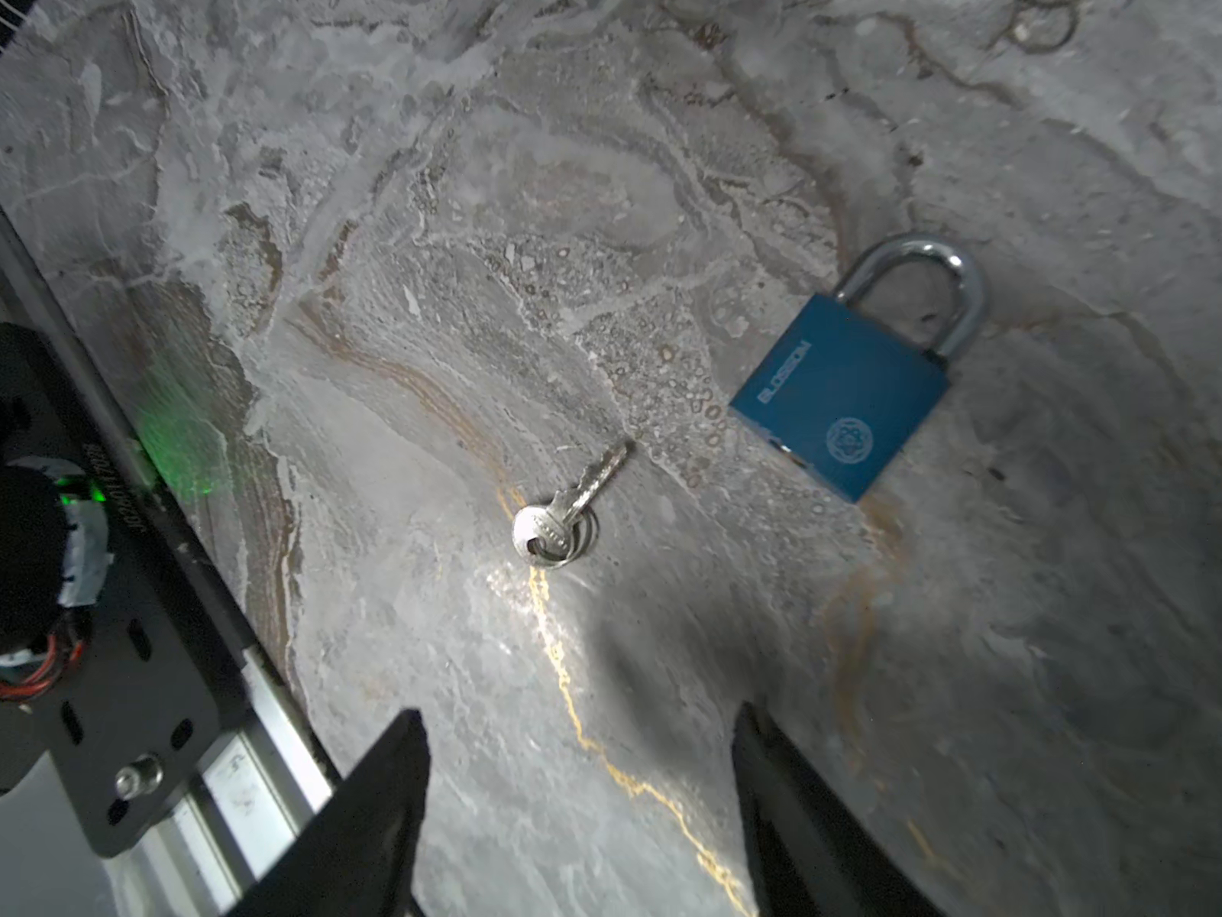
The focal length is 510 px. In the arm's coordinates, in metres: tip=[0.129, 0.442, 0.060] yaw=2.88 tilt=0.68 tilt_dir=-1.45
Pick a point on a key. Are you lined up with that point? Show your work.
Key: at (570, 509)
Where the gripper would land, going straight down: (628, 669)
Error right in the picture ~ -0.016 m
Error up in the picture ~ 0.041 m
Picture right, in the arm's axes = (cos(yaw), sin(yaw)) = (cos(2.88), sin(2.88)) = (-0.966, 0.259)
Picture up, in the arm's axes = (-sin(yaw), cos(yaw)) = (-0.259, -0.966)
Move = error right * picture right + error up * picture up = -0.016 * (-0.966, 0.259) + 0.041 * (-0.259, -0.966) = (0.005, -0.044) m
Target = tip + move = (0.129, 0.442) + (0.005, -0.044) = (0.134, 0.398) m
Length of the move = sqrt(0.005**2 + (-0.044)**2) = 0.044 m
Lined up (within 0.02 m)? 0.044 >= 0.02, so no
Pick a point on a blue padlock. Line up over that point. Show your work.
Blue padlock: at (838, 398)
Where the gripper would land, going straight down: (628, 669)
Error right in the picture ~ 0.055 m
Error up in the picture ~ 0.064 m
Picture right, in the arm's axes = (cos(yaw), sin(yaw)) = (cos(2.88), sin(2.88)) = (-0.966, 0.259)
Picture up, in the arm's axes = (-sin(yaw), cos(yaw)) = (-0.259, -0.966)
Move = error right * picture right + error up * picture up = 0.055 * (-0.966, 0.259) + 0.064 * (-0.259, -0.966) = (-0.070, -0.048) m
Target = tip + move = (0.129, 0.442) + (-0.070, -0.048) = (0.059, 0.394) m
Length of the move = sqrt((-0.070)**2 + (-0.048)**2) = 0.085 m
Lined up before moving (within 0.02 m)? 0.085 >= 0.02, so no
